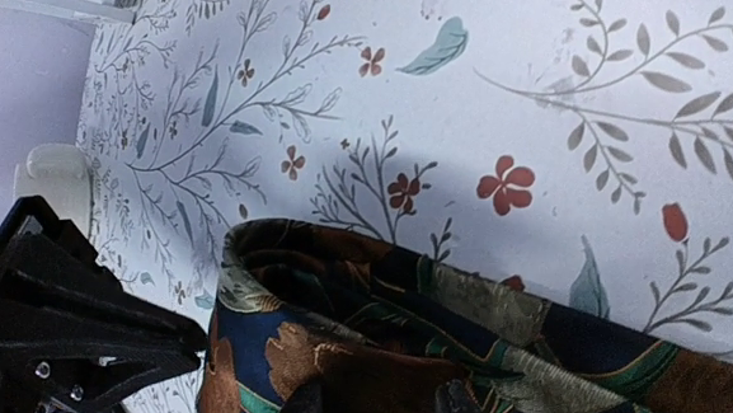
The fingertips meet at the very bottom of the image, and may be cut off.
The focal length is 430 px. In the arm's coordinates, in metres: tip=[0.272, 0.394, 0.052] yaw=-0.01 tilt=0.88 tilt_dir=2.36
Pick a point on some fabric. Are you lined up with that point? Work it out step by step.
Fabric: pixel (592, 402)
Where the gripper would land if it went straight down: (379, 399)
Error right in the picture ≈ 0.043 m
Error up in the picture ≈ -0.006 m
Picture right, in the arm's axes = (cos(yaw), sin(yaw)) = (cos(-0.01), sin(-0.01)) = (1.000, -0.010)
Picture up, in the arm's axes = (-sin(yaw), cos(yaw)) = (0.010, 1.000)
Move = error right · picture right + error up · picture up = 0.043 · (1.000, -0.010) + (-0.006) · (0.010, 1.000) = (0.043, -0.006) m
Goal = tip + move = (0.272, 0.394) + (0.043, -0.006) = (0.315, 0.388) m
Distance to move = √(0.043² + (-0.006)²) = 0.043 m
Lined up (within 0.02 m)? 0.043 ≥ 0.02, so no
